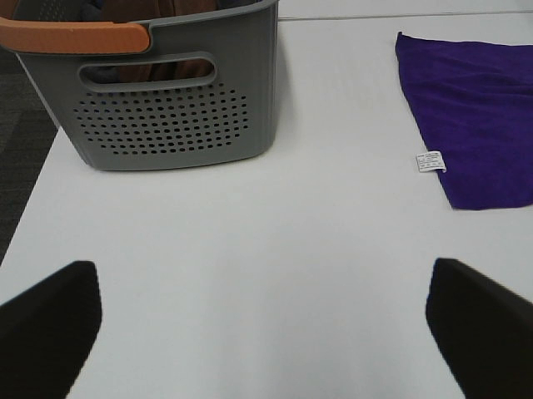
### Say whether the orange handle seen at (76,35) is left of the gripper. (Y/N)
Y.

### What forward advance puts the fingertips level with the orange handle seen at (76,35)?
Around 9.8 in.

